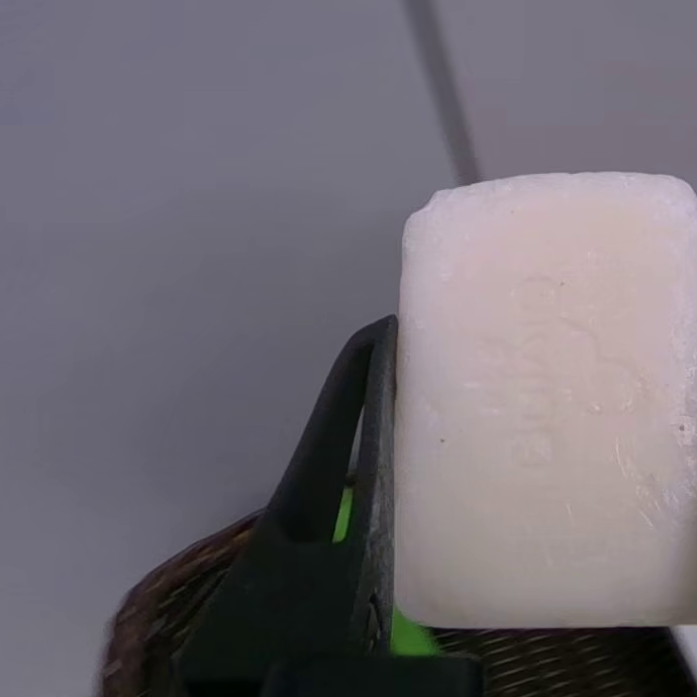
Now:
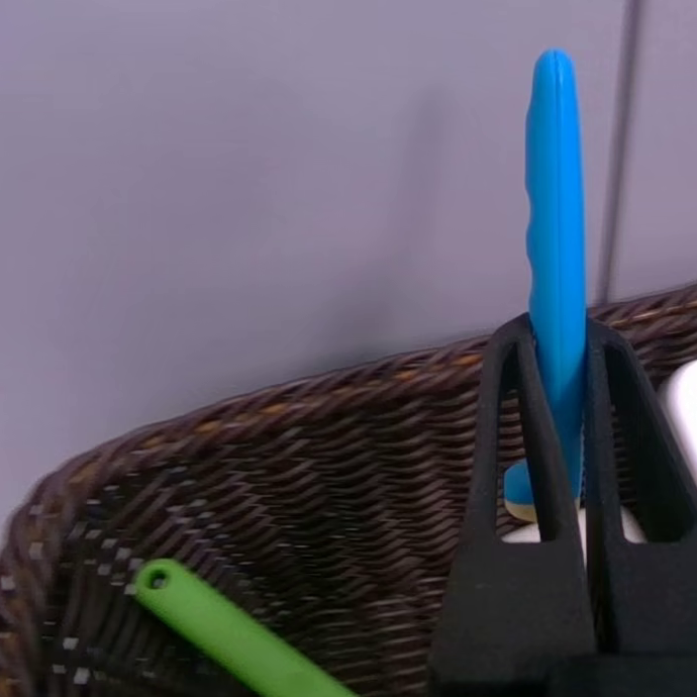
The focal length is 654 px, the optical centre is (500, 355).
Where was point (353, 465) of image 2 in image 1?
hidden
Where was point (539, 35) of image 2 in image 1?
[378, 237]
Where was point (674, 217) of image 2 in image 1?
hidden
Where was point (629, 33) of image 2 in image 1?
hidden
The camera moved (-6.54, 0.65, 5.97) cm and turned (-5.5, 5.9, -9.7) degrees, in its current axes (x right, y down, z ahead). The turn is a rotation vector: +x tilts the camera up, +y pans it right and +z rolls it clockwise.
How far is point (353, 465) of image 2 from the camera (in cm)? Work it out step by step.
In image 1: hidden, so can't triangulate
Estimated depth ≈ 22.0 cm
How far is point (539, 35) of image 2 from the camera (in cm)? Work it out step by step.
In image 1: (378, 237)
Lens distortion: small
Without the rotation = (378, 237) rotated by (5.5, -5.9, 9.7) degrees = (332, 142)
Disparity in x = 332 - 539 = -207 px
Pixels from centre = 332 - 500 = -168 px
Depth = (focal length · move right - pixels from centre · move ahead) / disparity = (654 · (-6.54) - (-168) · 5.97) / (-207) = (-4277.16 - (-1002.96)) / (-207) = -3274.2 / (-207) = 15.8 cm
